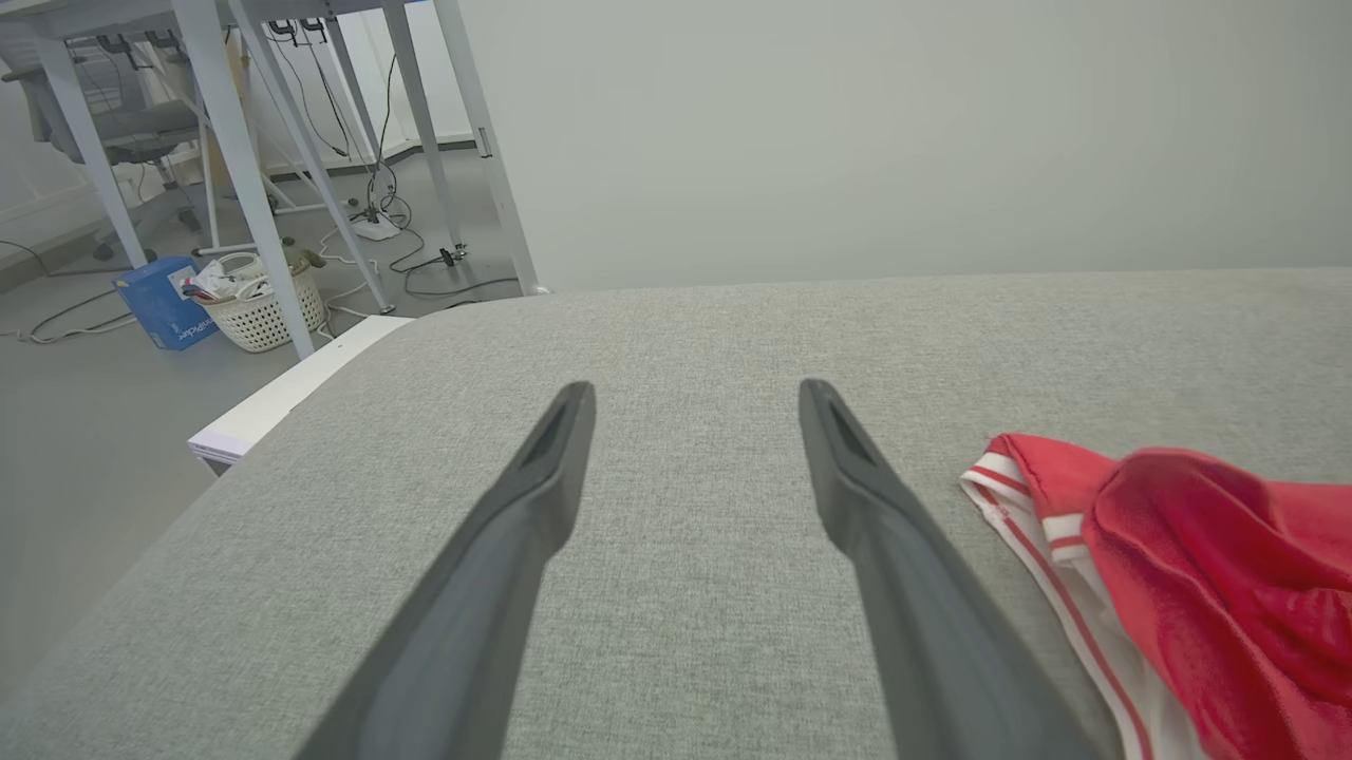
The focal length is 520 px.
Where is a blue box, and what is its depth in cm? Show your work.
Position in the image: (160, 310)
Opposite edges: (149, 263), (190, 345)
Span in pixels = √((190 − 149)² + (345 − 263)²) = 92 px
Actual span ≈ 22.7 cm
Distance from the camera = focal length × actual span ÷ span in pixels = 520 × 22.7 ÷ 92 = 128.3 cm
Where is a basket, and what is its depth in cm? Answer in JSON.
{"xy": [259, 310], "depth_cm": 119.1}
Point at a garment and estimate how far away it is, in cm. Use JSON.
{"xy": [1194, 571], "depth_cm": 14.3}
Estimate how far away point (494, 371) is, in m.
0.35
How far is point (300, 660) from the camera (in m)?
0.20
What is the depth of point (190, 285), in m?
1.16
